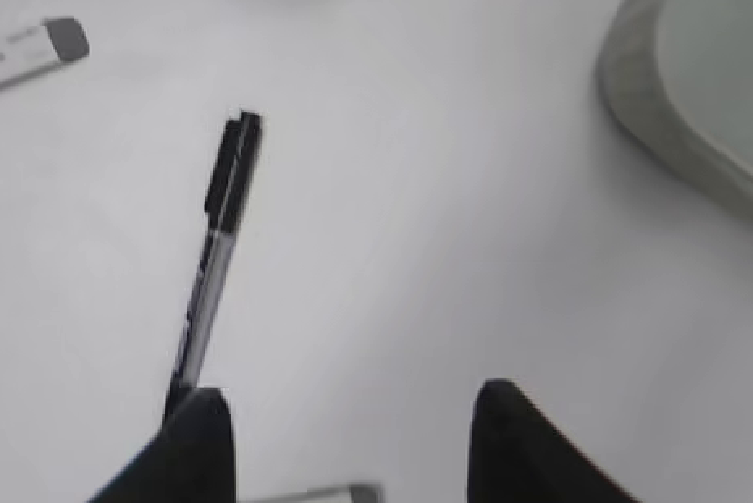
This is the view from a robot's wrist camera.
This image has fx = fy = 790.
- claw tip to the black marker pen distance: 197 millimeters
